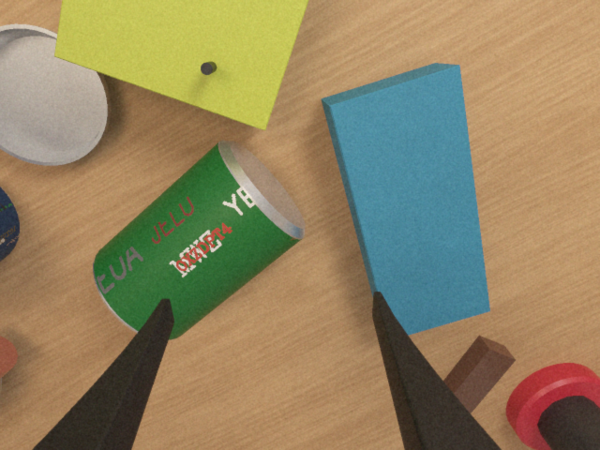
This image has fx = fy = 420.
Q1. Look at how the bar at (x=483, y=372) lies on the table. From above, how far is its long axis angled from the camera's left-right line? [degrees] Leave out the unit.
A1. 63

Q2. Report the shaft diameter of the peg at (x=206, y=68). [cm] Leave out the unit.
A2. 0.5

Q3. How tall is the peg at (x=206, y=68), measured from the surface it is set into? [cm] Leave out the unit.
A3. 1.9

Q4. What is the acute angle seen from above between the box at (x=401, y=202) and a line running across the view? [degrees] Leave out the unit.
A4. 74

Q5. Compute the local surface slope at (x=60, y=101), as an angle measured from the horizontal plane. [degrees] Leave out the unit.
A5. 0

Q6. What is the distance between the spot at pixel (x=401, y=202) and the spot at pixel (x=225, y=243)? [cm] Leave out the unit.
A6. 11.2

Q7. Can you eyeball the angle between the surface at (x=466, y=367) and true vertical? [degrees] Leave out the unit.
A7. 1

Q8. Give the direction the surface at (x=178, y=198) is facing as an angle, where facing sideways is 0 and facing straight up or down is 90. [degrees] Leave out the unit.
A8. 31

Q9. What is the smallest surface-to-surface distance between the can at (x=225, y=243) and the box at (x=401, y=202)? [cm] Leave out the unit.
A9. 3.2

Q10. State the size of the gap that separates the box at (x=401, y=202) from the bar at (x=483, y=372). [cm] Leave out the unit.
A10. 5.3

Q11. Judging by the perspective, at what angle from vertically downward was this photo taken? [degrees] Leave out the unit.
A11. 24

